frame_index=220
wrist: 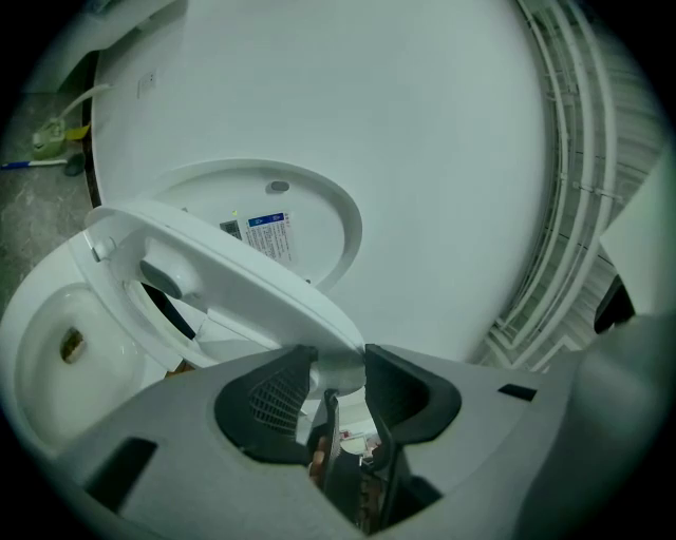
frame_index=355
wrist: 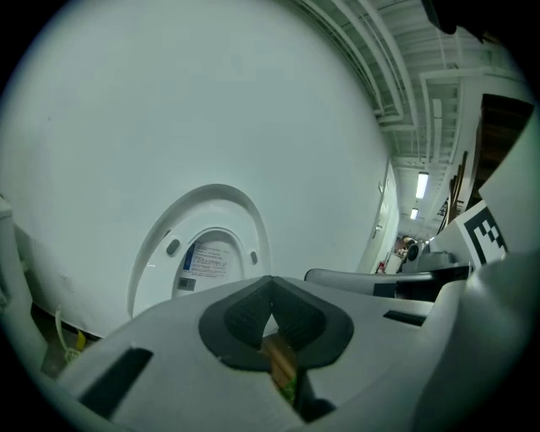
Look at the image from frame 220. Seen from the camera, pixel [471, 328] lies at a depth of 1.087 m.
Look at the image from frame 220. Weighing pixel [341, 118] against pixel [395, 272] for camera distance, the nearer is pixel [341, 118].
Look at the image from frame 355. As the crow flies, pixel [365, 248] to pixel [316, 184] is 1.468 m.
